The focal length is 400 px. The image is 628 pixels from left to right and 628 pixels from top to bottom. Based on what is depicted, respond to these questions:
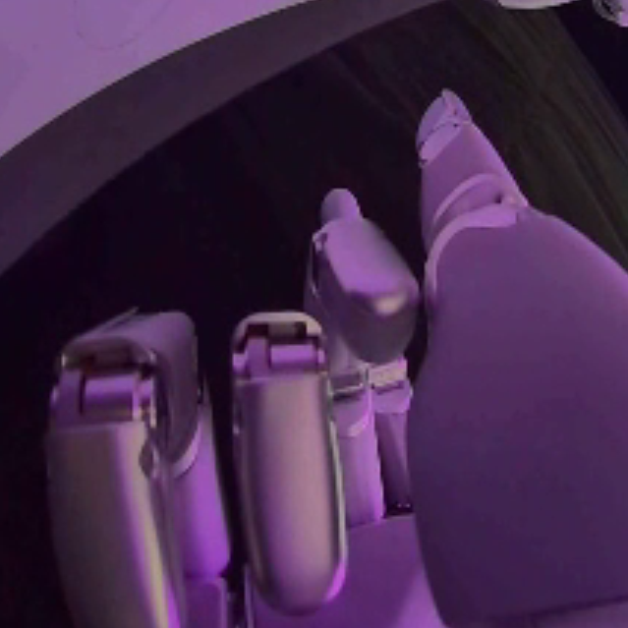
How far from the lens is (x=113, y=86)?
0.232 meters

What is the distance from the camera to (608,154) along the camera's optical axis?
5.344 ft

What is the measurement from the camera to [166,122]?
0.998 ft

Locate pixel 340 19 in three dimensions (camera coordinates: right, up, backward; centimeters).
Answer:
(1.6, 27.8, -42.5)

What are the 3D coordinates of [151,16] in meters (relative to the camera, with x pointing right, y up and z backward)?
(-0.102, 0.130, -0.202)

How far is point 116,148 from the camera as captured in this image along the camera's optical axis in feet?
0.897

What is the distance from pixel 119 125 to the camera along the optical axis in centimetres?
25.8

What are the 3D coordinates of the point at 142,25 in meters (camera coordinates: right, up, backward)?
(-0.106, 0.125, -0.202)

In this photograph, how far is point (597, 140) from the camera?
1569 millimetres

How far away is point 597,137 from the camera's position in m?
1.586

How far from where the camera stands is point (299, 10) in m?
0.347

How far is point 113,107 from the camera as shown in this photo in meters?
0.242
